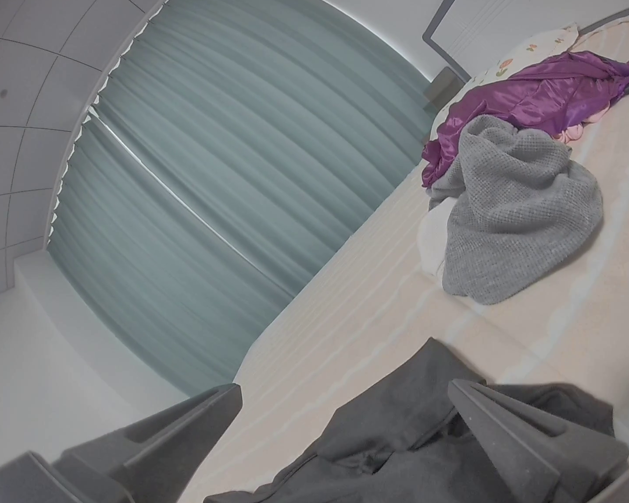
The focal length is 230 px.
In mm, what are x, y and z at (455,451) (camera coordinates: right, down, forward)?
(85, 122, 91)

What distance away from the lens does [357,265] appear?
635mm

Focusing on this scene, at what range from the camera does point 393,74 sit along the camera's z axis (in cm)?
122.1

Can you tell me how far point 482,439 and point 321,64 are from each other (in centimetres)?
174.1

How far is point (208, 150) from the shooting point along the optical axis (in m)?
1.402

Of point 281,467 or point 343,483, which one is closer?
point 343,483

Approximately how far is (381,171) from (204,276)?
1.408m

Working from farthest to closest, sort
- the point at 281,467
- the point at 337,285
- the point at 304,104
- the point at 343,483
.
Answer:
1. the point at 304,104
2. the point at 337,285
3. the point at 281,467
4. the point at 343,483

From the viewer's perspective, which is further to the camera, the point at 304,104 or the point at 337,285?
the point at 304,104

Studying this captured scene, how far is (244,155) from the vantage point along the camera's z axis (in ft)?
4.575

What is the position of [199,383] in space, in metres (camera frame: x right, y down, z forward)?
(-1.128, 1.221, 1.842)

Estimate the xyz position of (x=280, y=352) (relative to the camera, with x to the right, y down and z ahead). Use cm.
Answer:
(-10.5, 30.2, 64.3)

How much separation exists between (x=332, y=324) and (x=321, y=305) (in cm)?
18.4

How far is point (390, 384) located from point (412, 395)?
0.031 meters

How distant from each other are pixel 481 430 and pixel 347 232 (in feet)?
4.618

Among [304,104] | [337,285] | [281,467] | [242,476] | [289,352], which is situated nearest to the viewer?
[281,467]

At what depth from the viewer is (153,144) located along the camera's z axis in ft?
4.658

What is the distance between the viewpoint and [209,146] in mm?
1396

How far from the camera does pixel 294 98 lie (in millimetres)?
1297

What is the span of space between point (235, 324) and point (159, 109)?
170.4 cm

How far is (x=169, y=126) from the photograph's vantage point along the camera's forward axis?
138.5 centimetres

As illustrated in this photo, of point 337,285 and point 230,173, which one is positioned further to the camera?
point 230,173

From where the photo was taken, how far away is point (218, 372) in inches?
70.33
